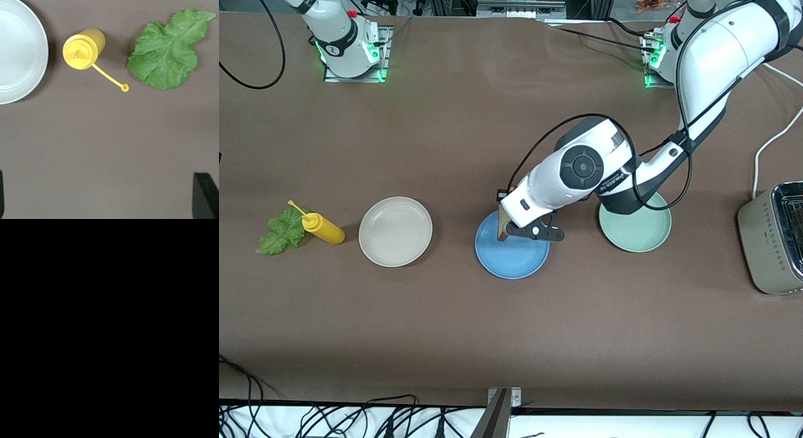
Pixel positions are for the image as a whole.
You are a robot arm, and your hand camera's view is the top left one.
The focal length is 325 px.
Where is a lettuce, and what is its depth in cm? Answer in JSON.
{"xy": [169, 50], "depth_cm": 56.7}
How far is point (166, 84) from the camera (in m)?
0.583
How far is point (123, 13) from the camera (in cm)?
56.5
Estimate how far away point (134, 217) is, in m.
0.639
